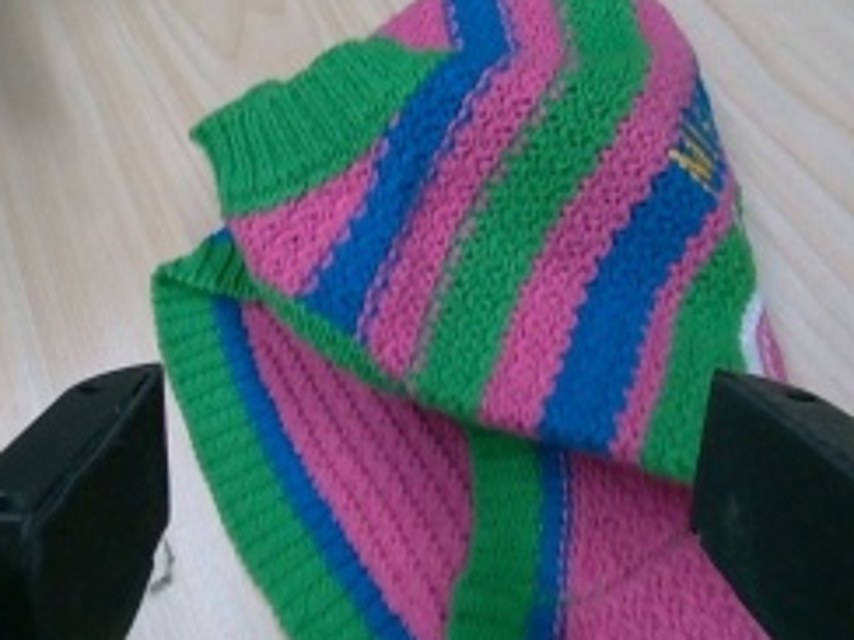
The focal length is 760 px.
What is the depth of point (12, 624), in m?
0.065
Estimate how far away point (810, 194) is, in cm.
18.8
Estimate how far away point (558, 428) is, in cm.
14.5
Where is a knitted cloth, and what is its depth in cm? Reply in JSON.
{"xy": [456, 313], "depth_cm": 15.9}
